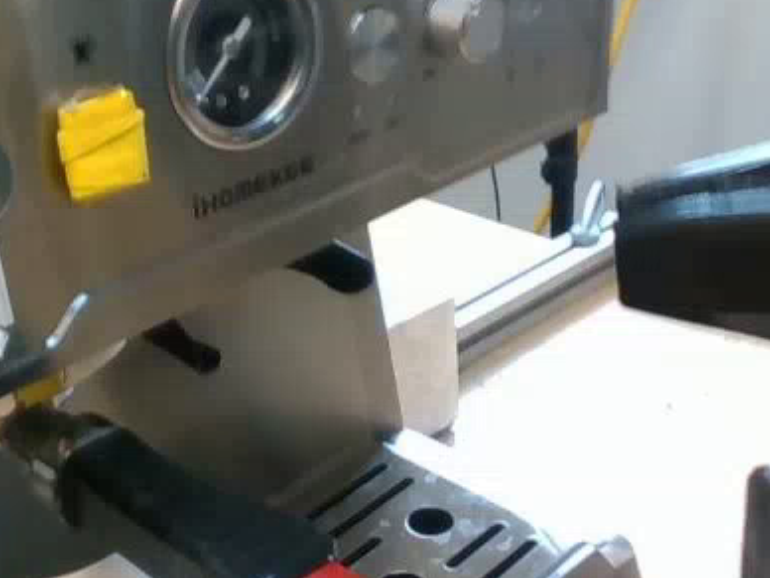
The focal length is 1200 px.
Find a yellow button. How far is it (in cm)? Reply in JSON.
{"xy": [102, 142], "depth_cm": 25.7}
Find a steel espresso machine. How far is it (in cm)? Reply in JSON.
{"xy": [62, 92], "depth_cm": 24.9}
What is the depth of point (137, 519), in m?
0.266
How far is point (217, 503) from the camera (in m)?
0.262
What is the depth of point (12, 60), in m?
0.238
